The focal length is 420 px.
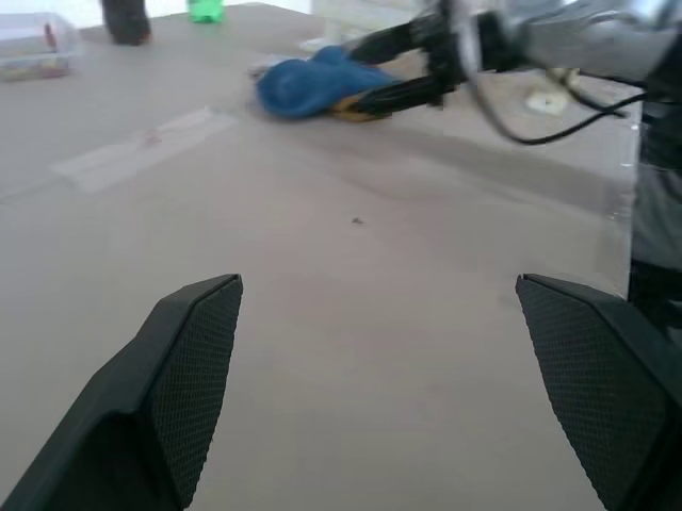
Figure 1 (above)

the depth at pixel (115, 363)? Maybe 6.3 centimeters.
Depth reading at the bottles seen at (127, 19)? 58.1 centimeters.
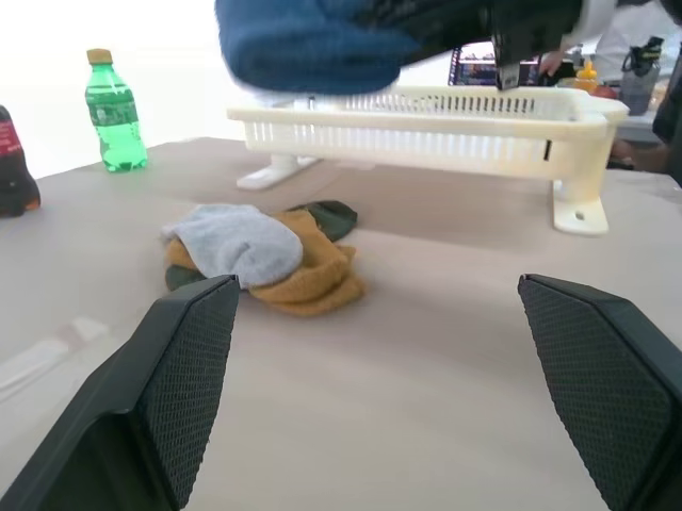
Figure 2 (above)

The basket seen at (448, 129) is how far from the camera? 37.9 centimeters.
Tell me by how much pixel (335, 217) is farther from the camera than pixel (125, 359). Pixel (335, 217) sits 38.6 centimeters further back.
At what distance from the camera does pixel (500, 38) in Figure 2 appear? Looks like 19.2 centimeters.
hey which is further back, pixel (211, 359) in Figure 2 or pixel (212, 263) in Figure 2 Pixel (212, 263) in Figure 2 is further away.
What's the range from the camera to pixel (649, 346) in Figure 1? Somewhere near 6.4 centimeters.
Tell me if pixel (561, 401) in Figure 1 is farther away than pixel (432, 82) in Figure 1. Nope
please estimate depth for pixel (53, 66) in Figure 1 The depth is 47.5 centimeters.
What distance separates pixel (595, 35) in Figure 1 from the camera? 31.6 centimeters or so.
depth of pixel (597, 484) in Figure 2 7.1 centimeters, roughly.
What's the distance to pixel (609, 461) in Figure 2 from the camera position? Looks like 6.8 centimeters.
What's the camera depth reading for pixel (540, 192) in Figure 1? Somewhere near 37.1 centimeters.
